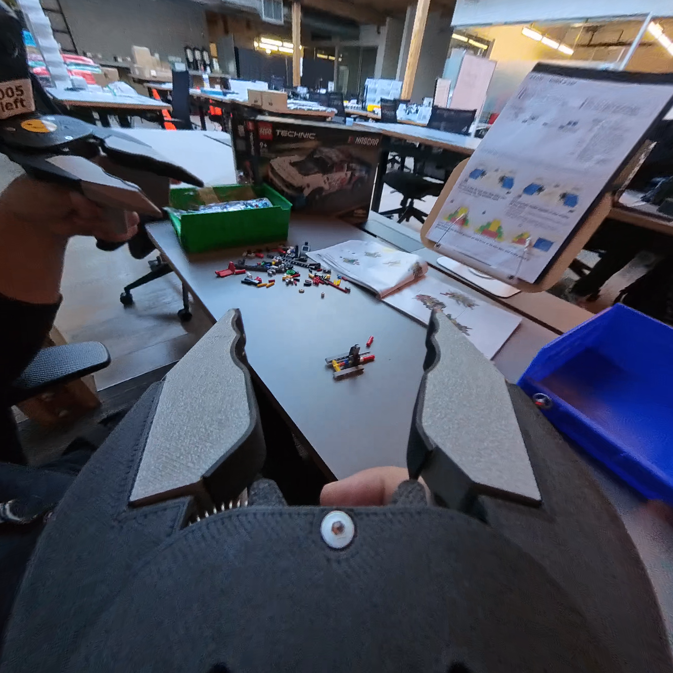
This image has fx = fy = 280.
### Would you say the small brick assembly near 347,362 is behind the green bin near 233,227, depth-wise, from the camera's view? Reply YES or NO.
NO.

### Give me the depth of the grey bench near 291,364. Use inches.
The camera is 18.7 in from the grey bench near 291,364.

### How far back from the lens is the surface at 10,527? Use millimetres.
The camera is 252 mm from the surface at 10,527.

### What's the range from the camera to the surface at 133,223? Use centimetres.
Maybe 34.7 cm.

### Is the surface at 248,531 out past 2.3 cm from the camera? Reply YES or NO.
YES.

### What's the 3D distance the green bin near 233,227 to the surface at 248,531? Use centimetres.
It's about 78.5 cm.

